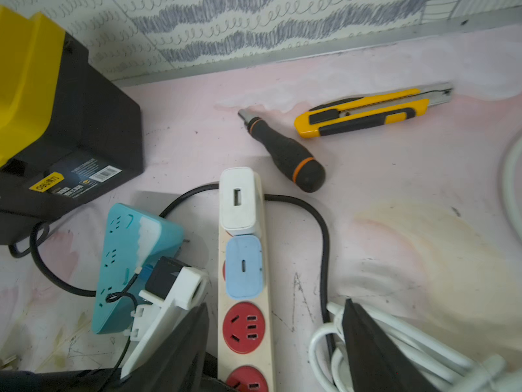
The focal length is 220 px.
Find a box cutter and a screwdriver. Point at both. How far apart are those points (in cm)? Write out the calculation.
Box cutter: pixel (369, 112), depth ≈ 23.1 cm
Screwdriver: pixel (285, 153), depth ≈ 23.5 cm
Offset across the image ≈ 9.6 cm
Depth offset = 23.5 − 23.1 = 0.4 cm
Total distance = √(offset across the image² + depth offset²) = √(9.6² + 0.4²) = 9.6 cm
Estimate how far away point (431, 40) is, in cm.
25.1
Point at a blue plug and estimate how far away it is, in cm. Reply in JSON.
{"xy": [244, 266], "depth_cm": 17.1}
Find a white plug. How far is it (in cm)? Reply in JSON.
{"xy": [237, 198], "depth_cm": 16.7}
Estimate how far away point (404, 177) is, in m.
0.219
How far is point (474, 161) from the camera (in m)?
0.202
